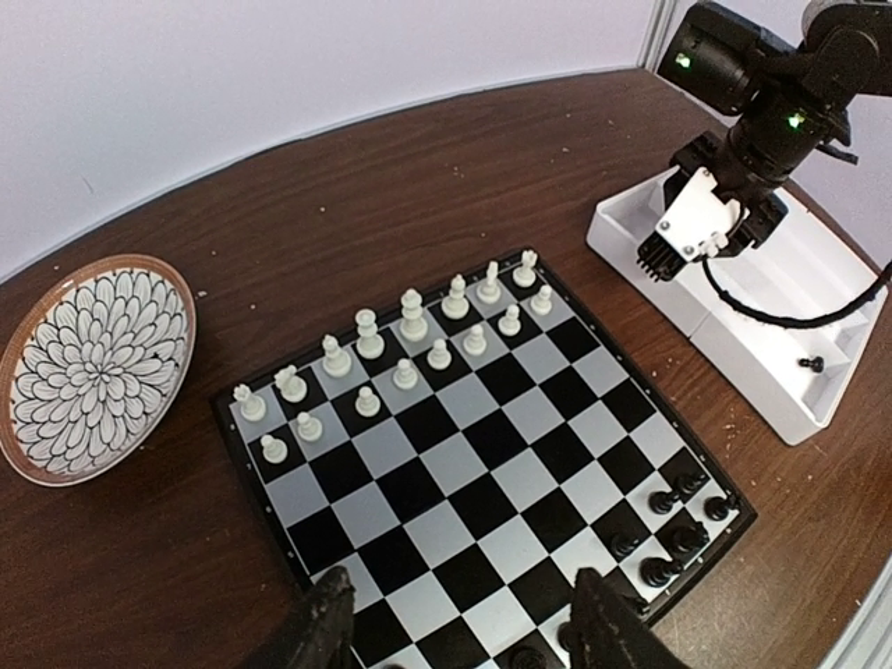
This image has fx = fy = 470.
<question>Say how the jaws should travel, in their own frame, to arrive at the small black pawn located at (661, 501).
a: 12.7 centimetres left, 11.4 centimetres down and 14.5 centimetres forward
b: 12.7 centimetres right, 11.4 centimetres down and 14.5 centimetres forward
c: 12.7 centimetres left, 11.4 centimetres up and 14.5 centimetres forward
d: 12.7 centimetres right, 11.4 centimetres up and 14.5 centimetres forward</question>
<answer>b: 12.7 centimetres right, 11.4 centimetres down and 14.5 centimetres forward</answer>
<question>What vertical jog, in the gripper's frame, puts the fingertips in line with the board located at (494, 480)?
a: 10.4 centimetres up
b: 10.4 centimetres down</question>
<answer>b: 10.4 centimetres down</answer>
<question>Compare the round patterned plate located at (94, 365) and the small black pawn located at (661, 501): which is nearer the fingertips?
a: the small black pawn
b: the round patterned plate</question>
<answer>a: the small black pawn</answer>
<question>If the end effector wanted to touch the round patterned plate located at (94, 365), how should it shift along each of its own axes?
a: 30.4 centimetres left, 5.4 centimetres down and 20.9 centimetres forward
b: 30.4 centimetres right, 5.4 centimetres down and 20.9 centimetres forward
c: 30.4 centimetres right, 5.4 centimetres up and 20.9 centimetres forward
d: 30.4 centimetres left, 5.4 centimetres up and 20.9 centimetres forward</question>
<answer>a: 30.4 centimetres left, 5.4 centimetres down and 20.9 centimetres forward</answer>
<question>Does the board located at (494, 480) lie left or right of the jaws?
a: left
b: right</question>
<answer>b: right</answer>
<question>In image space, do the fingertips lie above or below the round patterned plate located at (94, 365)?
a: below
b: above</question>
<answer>a: below</answer>
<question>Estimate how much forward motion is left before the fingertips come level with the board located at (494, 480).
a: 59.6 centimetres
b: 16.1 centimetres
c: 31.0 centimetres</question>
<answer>b: 16.1 centimetres</answer>
